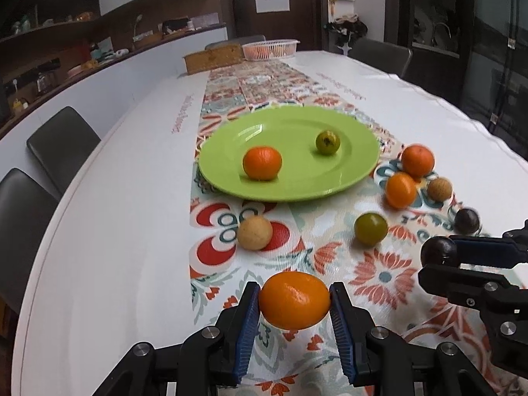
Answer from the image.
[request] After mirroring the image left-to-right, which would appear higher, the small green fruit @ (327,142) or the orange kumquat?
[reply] the small green fruit
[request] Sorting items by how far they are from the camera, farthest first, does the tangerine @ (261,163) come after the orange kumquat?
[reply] no
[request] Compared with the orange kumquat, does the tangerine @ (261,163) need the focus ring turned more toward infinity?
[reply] yes
